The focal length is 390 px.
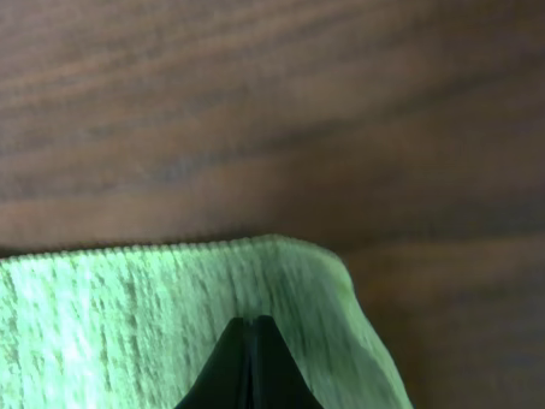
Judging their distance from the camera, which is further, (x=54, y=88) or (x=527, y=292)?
(x=54, y=88)

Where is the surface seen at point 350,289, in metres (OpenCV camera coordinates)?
(0.019, 0.021, 0.098)

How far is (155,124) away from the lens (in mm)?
109

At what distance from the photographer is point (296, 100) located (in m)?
0.10

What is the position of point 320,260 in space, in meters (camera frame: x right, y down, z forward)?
(0.012, 0.014, 0.099)

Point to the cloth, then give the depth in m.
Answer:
(86, 315), 0.107 m

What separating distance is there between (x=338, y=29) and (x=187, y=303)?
0.273 ft

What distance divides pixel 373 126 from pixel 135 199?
0.07 m

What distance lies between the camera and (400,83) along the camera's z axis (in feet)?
0.33

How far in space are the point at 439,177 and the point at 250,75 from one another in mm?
56

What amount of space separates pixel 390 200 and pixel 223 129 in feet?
0.16

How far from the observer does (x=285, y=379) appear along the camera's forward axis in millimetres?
64

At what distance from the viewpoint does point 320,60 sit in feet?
0.34

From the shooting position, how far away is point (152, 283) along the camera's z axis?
0.344 ft

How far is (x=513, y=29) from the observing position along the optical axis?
0.10 meters

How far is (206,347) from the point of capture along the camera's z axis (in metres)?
0.10
